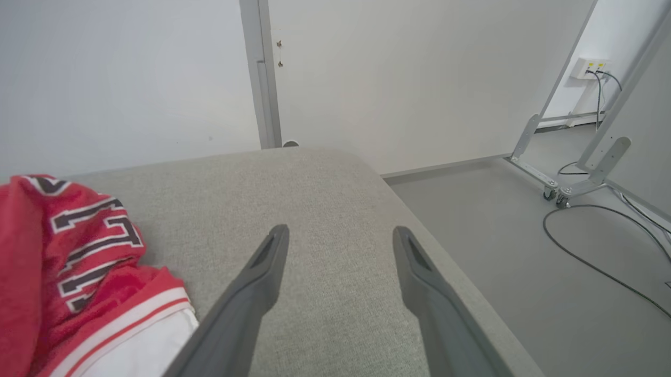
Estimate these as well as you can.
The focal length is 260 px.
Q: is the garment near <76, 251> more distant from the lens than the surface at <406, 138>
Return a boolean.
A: false
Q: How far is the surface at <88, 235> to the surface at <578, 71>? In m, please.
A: Best guess: 1.660 meters.
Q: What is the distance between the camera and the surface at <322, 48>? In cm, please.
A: It's roughly 54.7 centimeters from the lens.
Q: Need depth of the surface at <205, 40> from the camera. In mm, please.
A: About 435 millimeters.
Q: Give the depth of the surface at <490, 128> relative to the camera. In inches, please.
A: The camera is 34.3 inches from the surface at <490, 128>.
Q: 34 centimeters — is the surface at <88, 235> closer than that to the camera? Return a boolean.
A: true
